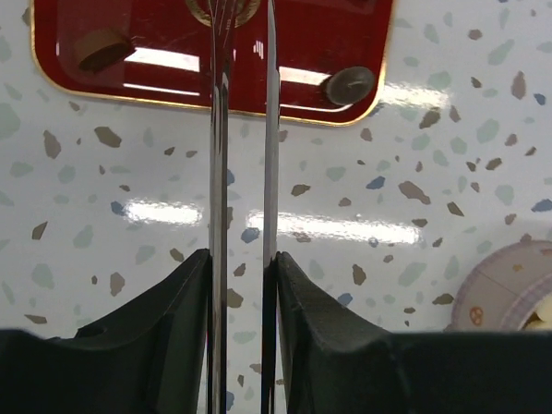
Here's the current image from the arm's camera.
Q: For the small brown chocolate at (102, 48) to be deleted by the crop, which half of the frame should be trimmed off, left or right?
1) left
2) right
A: 1)
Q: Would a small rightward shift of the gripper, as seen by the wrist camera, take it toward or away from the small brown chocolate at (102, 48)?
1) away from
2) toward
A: 1)
